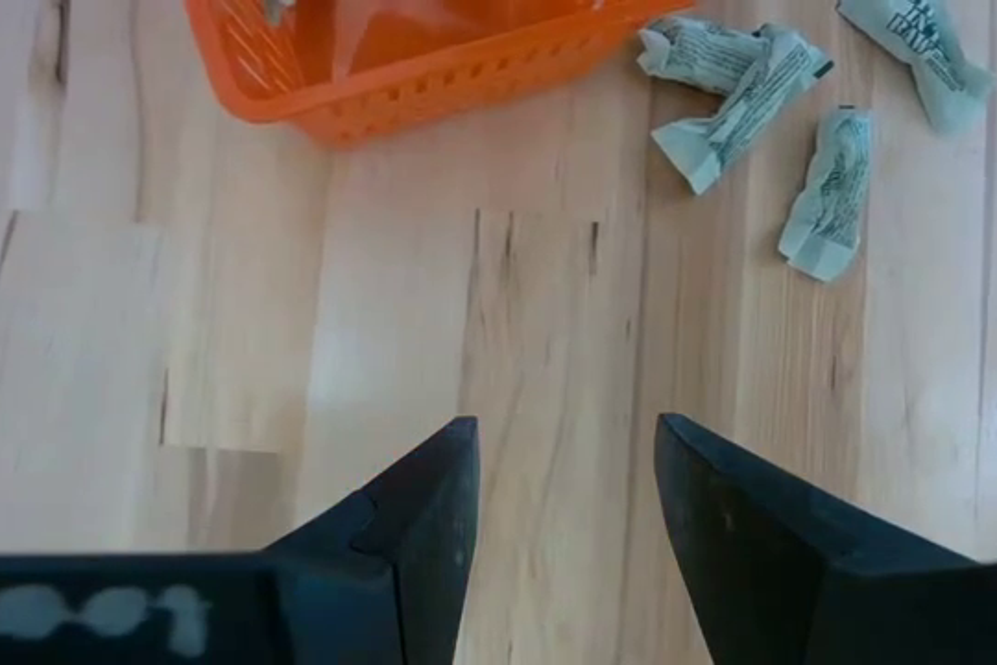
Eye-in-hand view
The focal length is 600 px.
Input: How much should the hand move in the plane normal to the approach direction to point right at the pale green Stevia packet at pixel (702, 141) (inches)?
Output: The alignment correction needed for the pale green Stevia packet at pixel (702, 141) in the gripper's frame is 1.8 inches to the right and 2.0 inches up.
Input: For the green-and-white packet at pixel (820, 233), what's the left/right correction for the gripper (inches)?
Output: 3.4 inches to the right to line up with the green-and-white packet at pixel (820, 233).
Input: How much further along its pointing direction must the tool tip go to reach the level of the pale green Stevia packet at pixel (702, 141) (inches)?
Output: Close to 3.7 inches.
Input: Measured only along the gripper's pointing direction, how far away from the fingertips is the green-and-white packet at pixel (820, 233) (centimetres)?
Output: The green-and-white packet at pixel (820, 233) is 9.4 centimetres ahead.
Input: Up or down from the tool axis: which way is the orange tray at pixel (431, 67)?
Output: In the gripper frame, pointing straight at the orange tray at pixel (431, 67) requires the gripper to move up.
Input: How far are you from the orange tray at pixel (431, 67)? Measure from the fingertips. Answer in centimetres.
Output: The fingertips are 8.4 centimetres from the orange tray at pixel (431, 67).
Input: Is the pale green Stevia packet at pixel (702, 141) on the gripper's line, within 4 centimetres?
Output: No
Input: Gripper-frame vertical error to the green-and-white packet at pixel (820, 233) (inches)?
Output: The up/down move of the end effector in its own frame that lines it up with the green-and-white packet at pixel (820, 233) is 0.9 inches up.
